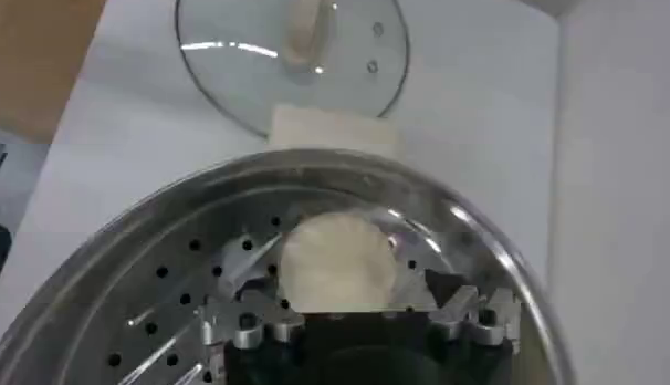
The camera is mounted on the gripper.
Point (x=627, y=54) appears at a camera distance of 44cm.
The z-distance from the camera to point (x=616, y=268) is 39cm.
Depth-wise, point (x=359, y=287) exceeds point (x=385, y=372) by 10cm.
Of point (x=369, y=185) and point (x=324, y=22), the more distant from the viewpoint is point (x=324, y=22).
